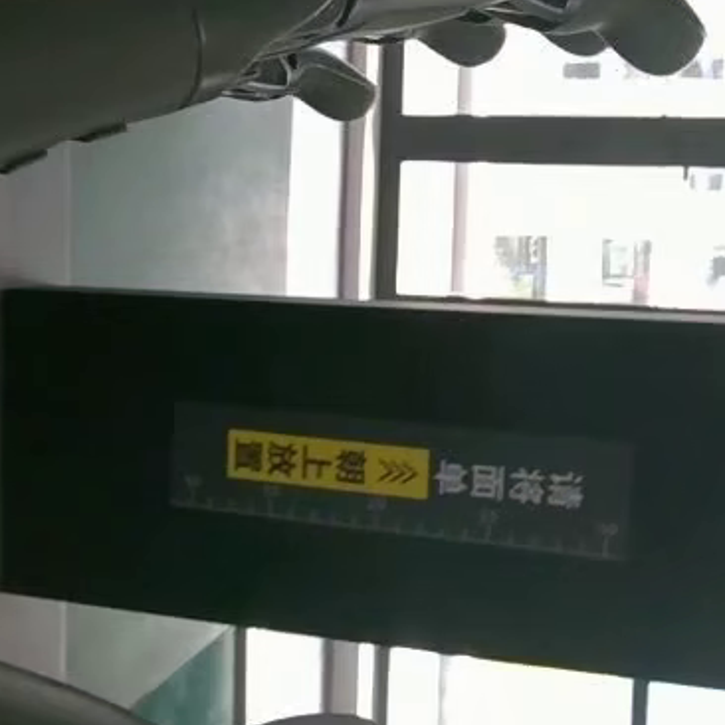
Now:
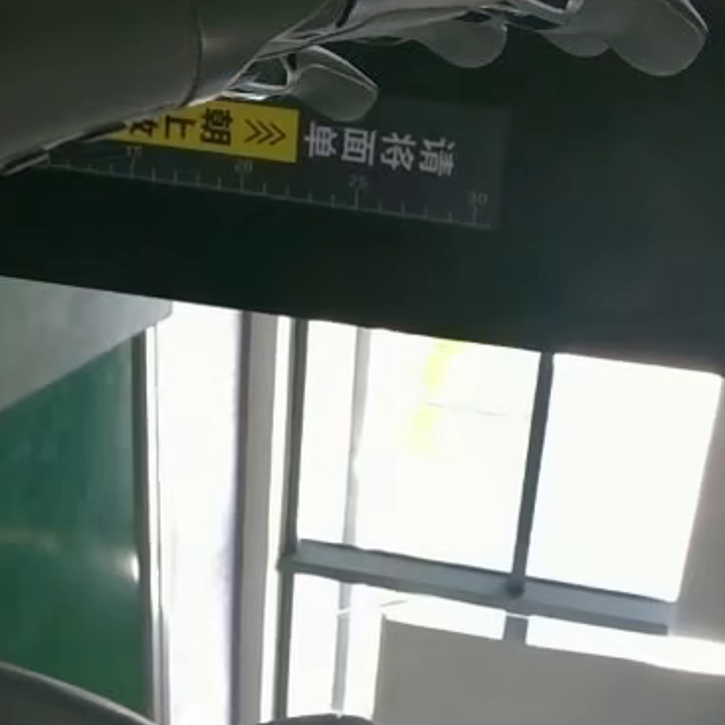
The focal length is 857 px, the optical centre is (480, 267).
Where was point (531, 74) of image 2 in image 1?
[651, 408]
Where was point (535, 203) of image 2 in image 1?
[665, 532]
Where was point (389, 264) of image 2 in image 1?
[521, 596]
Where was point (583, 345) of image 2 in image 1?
out of view
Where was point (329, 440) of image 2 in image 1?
[420, 678]
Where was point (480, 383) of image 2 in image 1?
hidden
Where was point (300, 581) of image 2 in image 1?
out of view
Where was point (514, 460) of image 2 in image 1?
[618, 695]
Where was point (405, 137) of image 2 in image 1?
[532, 473]
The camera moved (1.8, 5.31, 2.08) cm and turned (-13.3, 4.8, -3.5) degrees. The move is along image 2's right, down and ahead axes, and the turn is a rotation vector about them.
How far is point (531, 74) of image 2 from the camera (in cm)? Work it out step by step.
In image 1: (651, 408)
Lens distortion: small
With the camera's turn undone = (651, 408) rotated by (13.3, -4.8, 3.5) degrees = (573, 215)
Parallax in y = 215 - 74 = 141 px
Pixels from centre = 215 - 267 = -52 px
Depth = (focal length × move down - pixels from centre × move ahead) / parallax = (857 × 5.31 - (-52) × 2.08) / 141 = (4550.67 - (-108.16)) / 141 = 4658.83 / 141 = 33.0 cm
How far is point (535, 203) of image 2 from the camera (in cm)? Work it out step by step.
In image 1: (665, 532)
Lens distortion: small
With the camera's turn undone = (665, 532) rotated by (13.3, -4.8, 3.5) degrees = (575, 331)
Parallax in y = 331 - 203 = 128 px
Pixels from centre = 331 - 267 = 64 px
Depth = (focal length × move down - pixels from centre × move ahead) / parallax = (857 × 5.31 - 64 × 2.08) / 128 = (4550.67 - 133.12) / 128 = 4417.55 / 128 = 34.5 cm
